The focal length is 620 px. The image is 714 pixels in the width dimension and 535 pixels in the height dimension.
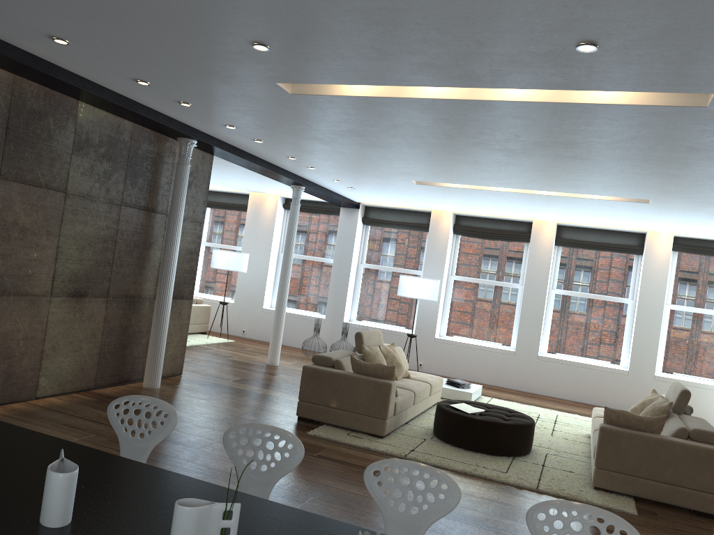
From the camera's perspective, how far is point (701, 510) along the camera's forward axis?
519 centimetres

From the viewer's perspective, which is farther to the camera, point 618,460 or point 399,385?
point 399,385

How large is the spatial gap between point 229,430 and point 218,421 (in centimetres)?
325

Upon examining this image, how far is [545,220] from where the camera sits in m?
10.8

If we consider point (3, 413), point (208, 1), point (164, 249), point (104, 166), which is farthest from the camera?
point (164, 249)

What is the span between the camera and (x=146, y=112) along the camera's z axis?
20.3 ft

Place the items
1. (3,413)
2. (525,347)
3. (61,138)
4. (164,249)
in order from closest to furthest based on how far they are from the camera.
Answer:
1. (3,413)
2. (61,138)
3. (164,249)
4. (525,347)

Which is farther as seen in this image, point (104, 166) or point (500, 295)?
point (500, 295)

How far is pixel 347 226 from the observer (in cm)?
1211

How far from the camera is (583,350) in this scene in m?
10.8

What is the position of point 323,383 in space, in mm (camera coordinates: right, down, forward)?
(-345, 1211, 6448)

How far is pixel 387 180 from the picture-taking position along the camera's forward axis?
8.69m

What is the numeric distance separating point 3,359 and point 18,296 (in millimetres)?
571

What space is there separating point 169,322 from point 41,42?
389cm

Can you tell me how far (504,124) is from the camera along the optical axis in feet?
16.5

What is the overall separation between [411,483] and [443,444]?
3.86 meters

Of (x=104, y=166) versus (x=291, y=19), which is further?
(x=104, y=166)

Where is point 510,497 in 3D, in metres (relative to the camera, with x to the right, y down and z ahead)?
(1.25, 1.87, 5.01)

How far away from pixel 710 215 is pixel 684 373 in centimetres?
348

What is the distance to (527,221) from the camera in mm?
11073

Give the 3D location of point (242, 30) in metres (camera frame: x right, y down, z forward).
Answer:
(-0.70, -1.45, 3.77)

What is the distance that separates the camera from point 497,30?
10.7 ft

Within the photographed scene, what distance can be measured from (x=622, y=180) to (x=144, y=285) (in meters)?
5.41
